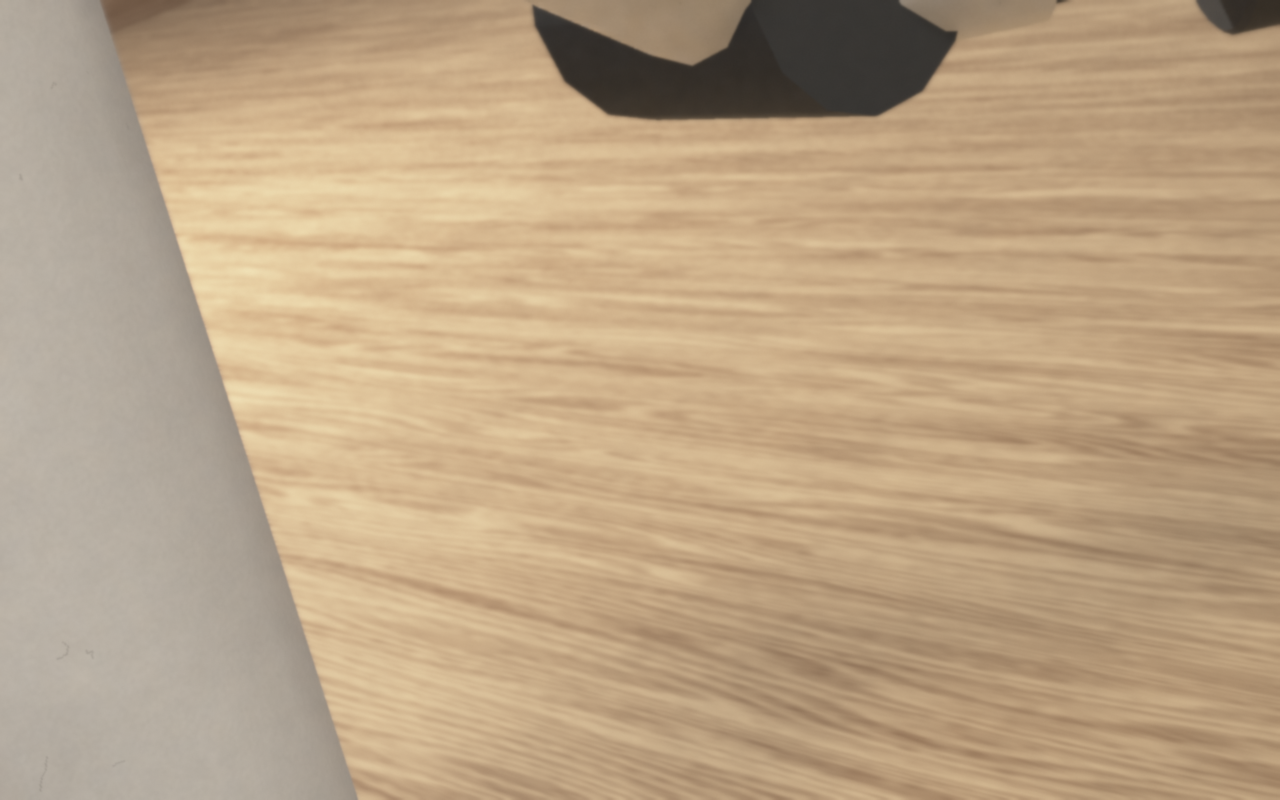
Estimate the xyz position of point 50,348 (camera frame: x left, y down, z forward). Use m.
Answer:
(0.068, -0.006, 0.247)

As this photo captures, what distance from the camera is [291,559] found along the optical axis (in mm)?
1035

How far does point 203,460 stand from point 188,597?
17 millimetres

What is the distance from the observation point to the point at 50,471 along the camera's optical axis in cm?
24.9

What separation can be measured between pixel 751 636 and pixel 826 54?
376mm

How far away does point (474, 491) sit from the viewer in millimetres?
1050

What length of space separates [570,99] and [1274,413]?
1065mm

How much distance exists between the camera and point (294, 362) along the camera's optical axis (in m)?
1.347

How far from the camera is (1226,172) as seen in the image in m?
1.176

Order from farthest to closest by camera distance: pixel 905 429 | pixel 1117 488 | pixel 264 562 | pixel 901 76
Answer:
pixel 905 429 > pixel 1117 488 > pixel 901 76 > pixel 264 562

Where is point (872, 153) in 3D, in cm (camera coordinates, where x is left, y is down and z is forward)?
(-15.4, -16.3, 141.8)

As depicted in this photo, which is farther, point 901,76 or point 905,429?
point 905,429

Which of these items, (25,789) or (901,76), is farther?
(901,76)

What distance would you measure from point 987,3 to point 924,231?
72.8 cm

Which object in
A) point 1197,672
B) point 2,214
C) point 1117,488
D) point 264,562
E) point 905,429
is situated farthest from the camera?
point 905,429

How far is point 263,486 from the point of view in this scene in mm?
1145

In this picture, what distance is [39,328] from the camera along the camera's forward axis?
0.807 feet

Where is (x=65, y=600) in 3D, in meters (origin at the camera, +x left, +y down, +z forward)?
(0.068, 0.024, 0.252)

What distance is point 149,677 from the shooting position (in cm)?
25.9

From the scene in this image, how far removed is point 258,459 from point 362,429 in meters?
0.061

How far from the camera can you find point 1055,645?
29.60 inches

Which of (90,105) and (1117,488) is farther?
(1117,488)

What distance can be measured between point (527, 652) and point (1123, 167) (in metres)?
0.546
